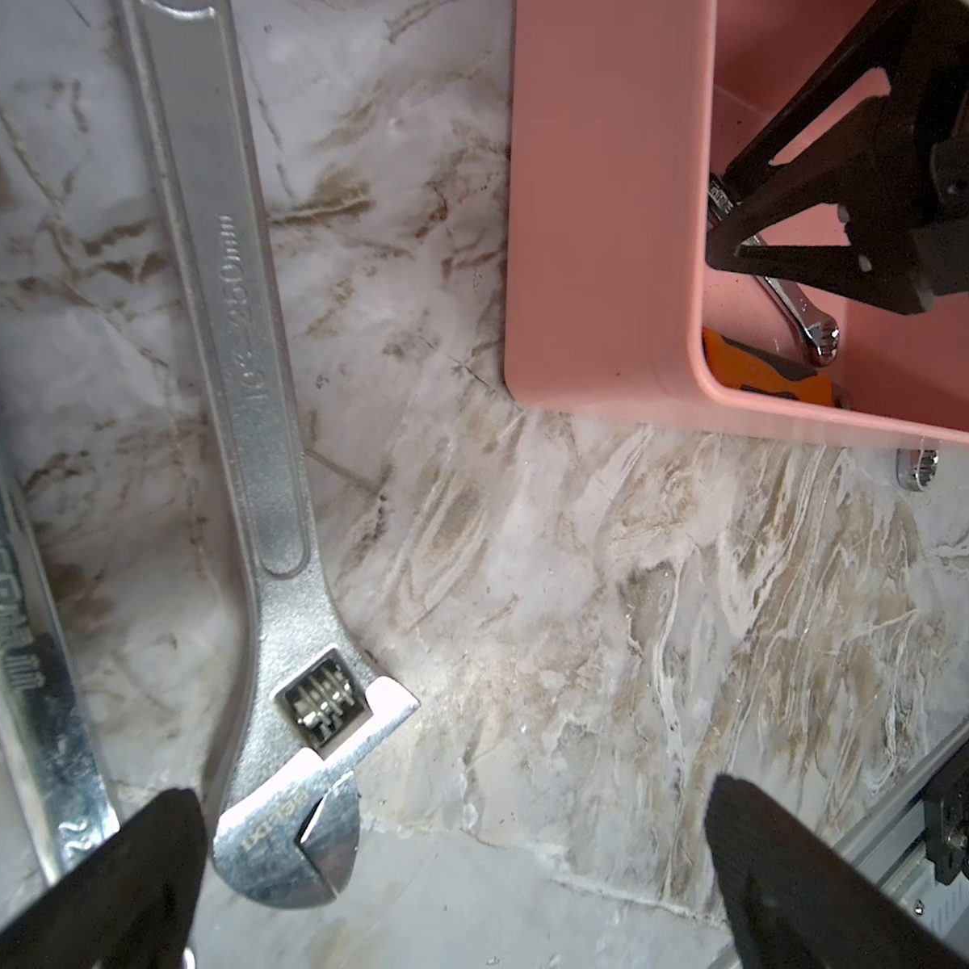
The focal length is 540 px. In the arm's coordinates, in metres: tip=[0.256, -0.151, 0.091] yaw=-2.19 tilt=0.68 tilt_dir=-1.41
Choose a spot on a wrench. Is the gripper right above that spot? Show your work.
Wrench: pixel (323, 708)
Going straight down, the gripper lands at: (339, 690)
Offset right in the picture ≈ -0.004 m
Offset up in the picture ≈ -0.004 m
Picture right, in the arm's axes = (cos(yaw), sin(yaw)) = (cos(-2.19), sin(-2.19)) = (-0.580, -0.814)
Picture up, in the arm's axes = (-sin(yaw), cos(yaw)) = (0.814, -0.580)
Move = offset right × picture right + offset up × picture up = -0.004 × (-0.580, -0.814) + (-0.004) × (0.814, -0.580) = (-0.001, 0.006) m
Goal = tip + move = (0.256, -0.151) + (-0.001, 0.006) = (0.255, -0.145) m
Length of the move = √((-0.001)² + 0.006²) = 0.006 m
Lined up (within 0.02 m)? 0.006 < 0.02, so yes
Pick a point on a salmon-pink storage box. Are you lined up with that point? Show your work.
Salmon-pink storage box: pixel (646, 85)
Going straight down, the gripper lands at: (339, 690)
Offset right in the picture ≈ 0.055 m
Offset up in the picture ≈ 0.140 m
Picture right, in the arm's axes = (cos(yaw), sin(yaw)) = (cos(-2.19), sin(-2.19)) = (-0.580, -0.814)
Picture up, in the arm's axes = (-sin(yaw), cos(yaw)) = (0.814, -0.580)
Move = offset right × picture right + offset up × picture up = 0.055 × (-0.580, -0.814) + 0.140 × (0.814, -0.580) = (0.082, -0.126) m
Goal = tip + move = (0.256, -0.151) + (0.082, -0.126) = (0.338, -0.277) m
Length of the move = √(0.082² + (-0.126)²) = 0.150 m
Lined up (within 0.02 m)? 0.150 ≥ 0.02, so no
